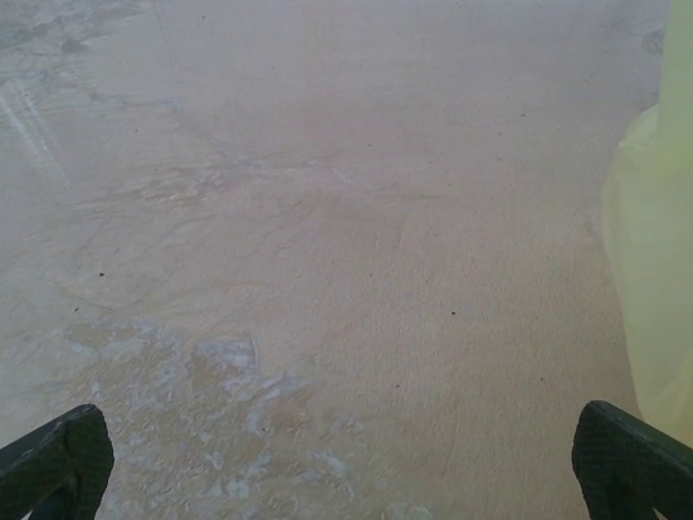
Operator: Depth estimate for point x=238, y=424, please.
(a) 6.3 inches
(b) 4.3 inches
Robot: a
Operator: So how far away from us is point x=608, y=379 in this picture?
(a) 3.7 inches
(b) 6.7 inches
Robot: b
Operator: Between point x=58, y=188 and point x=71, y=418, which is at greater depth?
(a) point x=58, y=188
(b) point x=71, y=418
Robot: a
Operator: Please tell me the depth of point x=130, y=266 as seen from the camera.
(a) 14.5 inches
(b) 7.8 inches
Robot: b
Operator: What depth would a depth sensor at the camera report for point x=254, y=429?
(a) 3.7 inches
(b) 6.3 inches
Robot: b
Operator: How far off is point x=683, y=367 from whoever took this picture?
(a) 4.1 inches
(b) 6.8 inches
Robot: b
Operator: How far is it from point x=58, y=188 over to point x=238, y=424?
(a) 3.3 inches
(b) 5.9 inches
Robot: b
